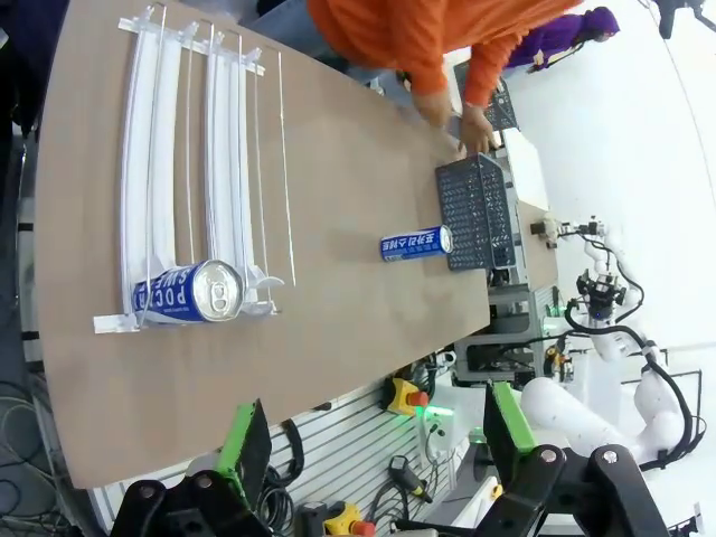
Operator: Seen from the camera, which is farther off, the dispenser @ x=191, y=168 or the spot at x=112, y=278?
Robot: dispenser @ x=191, y=168
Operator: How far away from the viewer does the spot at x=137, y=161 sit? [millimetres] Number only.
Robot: 387
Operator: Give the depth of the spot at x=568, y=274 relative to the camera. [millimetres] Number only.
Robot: 3964
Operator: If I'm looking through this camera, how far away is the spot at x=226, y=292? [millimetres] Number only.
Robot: 324
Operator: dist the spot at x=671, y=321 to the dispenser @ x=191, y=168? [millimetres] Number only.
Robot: 4372
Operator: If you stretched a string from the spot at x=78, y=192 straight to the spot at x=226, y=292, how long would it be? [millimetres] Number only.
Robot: 205
